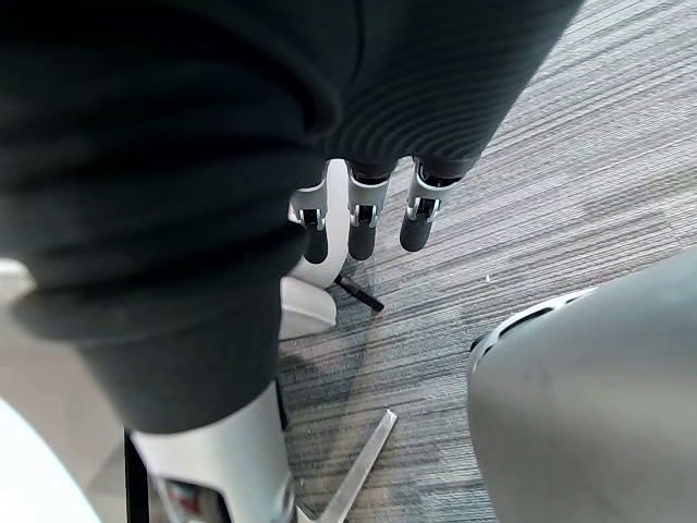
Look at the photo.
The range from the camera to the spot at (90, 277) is 0.04 m.
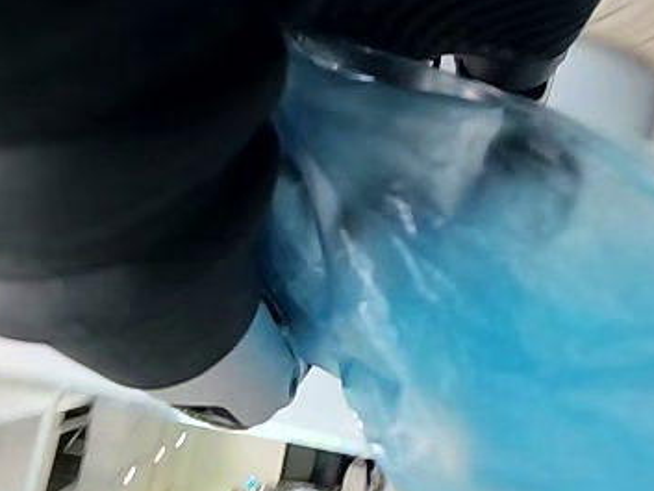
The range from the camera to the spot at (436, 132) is 0.10 m.
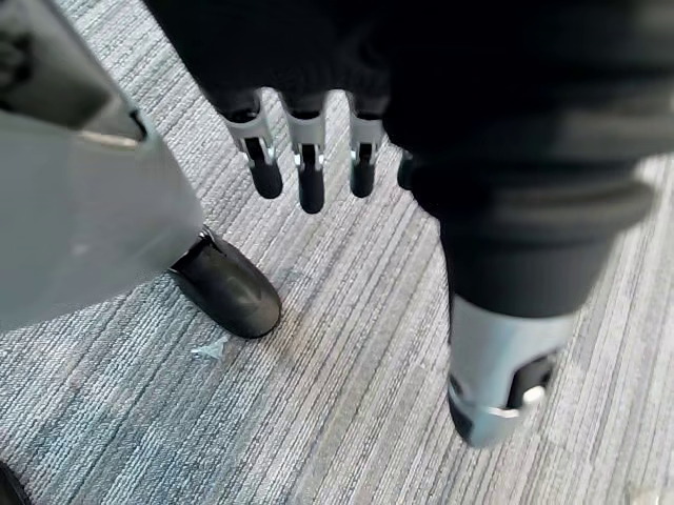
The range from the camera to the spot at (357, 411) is 0.35 m.
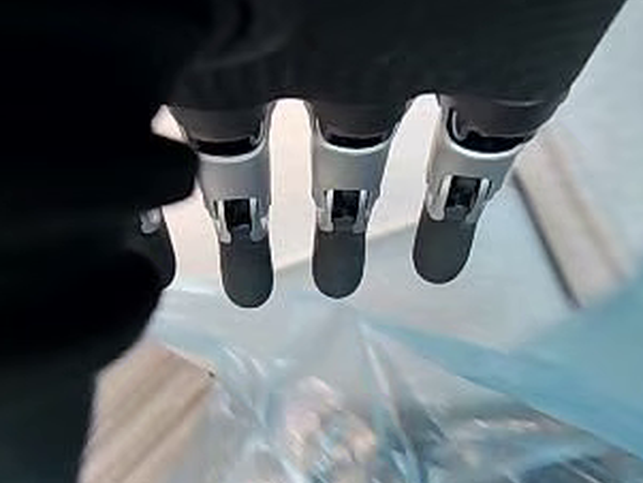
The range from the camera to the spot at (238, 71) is 0.08 m.
